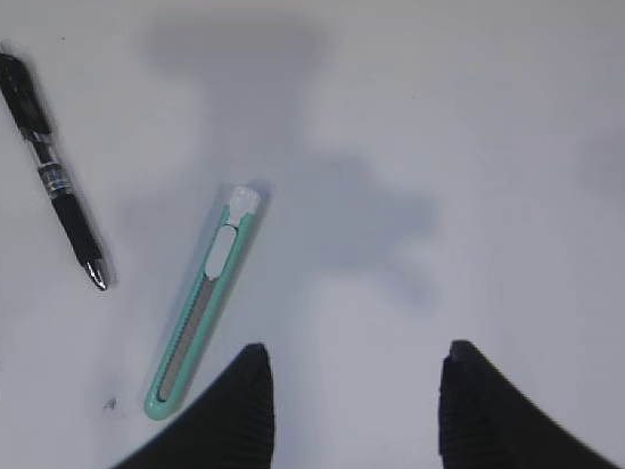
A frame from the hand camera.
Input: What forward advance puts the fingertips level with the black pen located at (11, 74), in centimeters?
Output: about 21.5 centimeters
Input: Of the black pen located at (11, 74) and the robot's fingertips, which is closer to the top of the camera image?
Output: the black pen located at (11, 74)
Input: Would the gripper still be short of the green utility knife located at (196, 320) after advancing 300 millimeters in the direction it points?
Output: no
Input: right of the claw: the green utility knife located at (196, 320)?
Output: no
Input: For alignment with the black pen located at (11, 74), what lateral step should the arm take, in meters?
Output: left: 0.178 meters
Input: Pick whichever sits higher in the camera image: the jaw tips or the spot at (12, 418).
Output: the jaw tips
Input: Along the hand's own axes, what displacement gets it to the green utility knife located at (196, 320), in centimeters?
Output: left: 8.0 centimeters; down: 8.5 centimeters; forward: 15.1 centimeters
